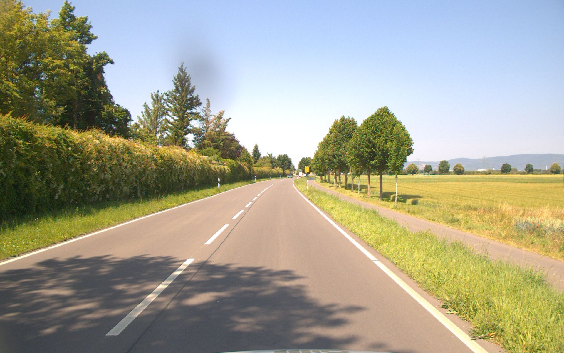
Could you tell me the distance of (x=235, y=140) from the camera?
7879 cm

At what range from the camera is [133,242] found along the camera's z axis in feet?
35.3

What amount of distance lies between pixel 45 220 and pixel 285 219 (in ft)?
23.8

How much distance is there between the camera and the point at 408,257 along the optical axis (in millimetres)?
8380

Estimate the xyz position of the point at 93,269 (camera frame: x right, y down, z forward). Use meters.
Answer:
(-3.19, 1.50, 7.82)

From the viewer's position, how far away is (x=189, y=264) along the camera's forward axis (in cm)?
809

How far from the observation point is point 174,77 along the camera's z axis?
2769 inches

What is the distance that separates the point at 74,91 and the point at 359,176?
4279cm

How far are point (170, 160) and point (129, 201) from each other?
10.4 meters

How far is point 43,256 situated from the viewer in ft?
29.7

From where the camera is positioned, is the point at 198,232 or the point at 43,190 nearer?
the point at 198,232

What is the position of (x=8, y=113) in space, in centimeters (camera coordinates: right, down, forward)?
(-882, -180, 1503)

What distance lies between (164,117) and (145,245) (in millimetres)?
63730

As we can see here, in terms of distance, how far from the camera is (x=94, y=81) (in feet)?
99.0

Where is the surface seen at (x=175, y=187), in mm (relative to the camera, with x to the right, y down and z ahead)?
(-7916, 938, 33828)

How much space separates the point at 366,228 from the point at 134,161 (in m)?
15.1

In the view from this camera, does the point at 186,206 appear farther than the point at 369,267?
Yes

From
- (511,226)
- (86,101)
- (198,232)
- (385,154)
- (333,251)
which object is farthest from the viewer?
(385,154)

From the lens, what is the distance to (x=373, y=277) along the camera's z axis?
7.26m

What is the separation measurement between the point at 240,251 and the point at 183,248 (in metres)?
1.28

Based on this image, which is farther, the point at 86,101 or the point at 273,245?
the point at 86,101

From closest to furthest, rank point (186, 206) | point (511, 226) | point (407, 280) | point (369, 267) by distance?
point (407, 280)
point (369, 267)
point (511, 226)
point (186, 206)

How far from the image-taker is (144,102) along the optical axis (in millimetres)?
70065
